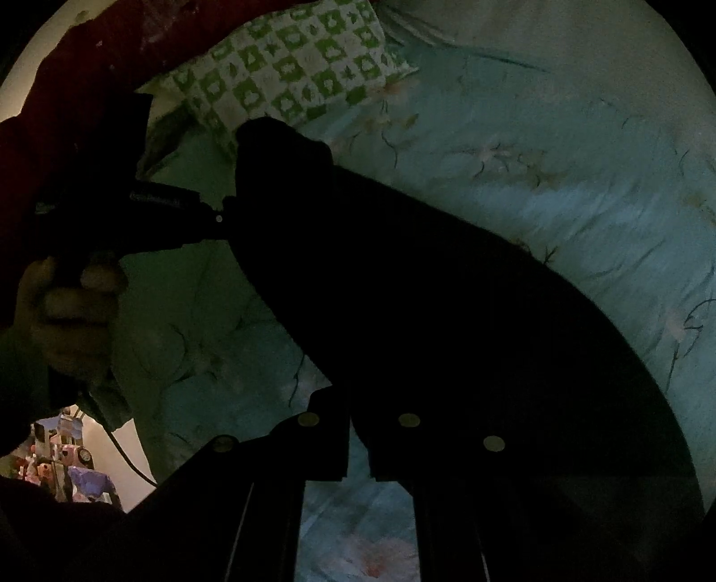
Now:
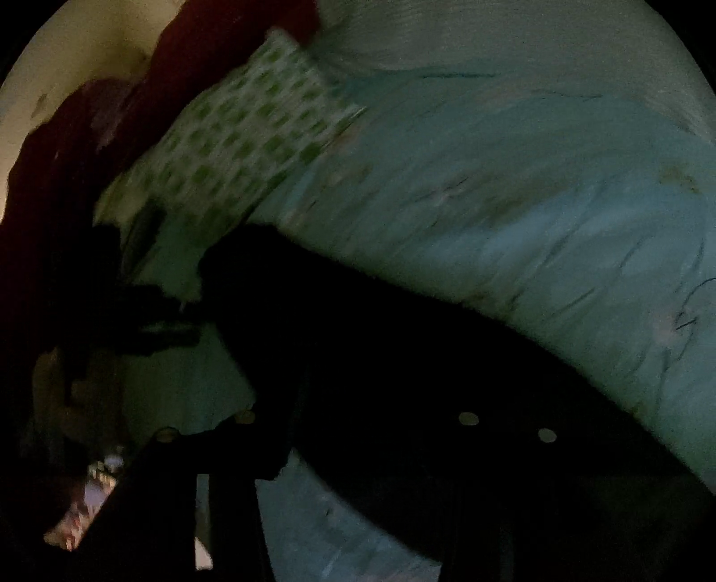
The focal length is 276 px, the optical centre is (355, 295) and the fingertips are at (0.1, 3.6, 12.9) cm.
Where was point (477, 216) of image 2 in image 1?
[521, 177]
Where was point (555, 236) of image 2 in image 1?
[589, 213]
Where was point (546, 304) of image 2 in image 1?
[579, 266]
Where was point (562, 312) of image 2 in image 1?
[593, 277]
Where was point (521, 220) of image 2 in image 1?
[561, 190]
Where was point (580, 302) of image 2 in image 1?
[607, 274]
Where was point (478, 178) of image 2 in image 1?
[523, 148]
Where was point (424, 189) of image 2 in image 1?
[470, 145]
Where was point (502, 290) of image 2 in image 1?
[539, 244]
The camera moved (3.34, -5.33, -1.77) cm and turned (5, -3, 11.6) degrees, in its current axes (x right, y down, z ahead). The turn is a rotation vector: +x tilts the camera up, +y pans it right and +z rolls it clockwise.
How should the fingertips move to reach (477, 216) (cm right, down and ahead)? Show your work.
Match in image 1: (521, 177)
Lens distortion: too large to triangulate
Depth by eye: about 24.3 cm
Right of the camera: about 11.9 cm
Down from the camera: about -7.7 cm
From the fingertips = (right, down, depth) - fingertips = (11.9, -7.7, 24.3) - (0.1, 3.6, 12.9) = (11.8, -11.3, 11.4) cm
Would closing now pinch that exact spot? no
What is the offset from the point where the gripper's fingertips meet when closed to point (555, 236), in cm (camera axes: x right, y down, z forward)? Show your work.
Match in image 1: (589, 213)
Lens distortion: too large to triangulate
Depth by eye: about 19.2 cm
Right of the camera: about 17.6 cm
Down from the camera: about -5.2 cm
From the fingertips = (right, down, depth) - fingertips = (17.6, -5.2, 19.2) - (0.1, 3.6, 12.9) = (17.5, -8.8, 6.3) cm
Would closing now pinch that exact spot? no
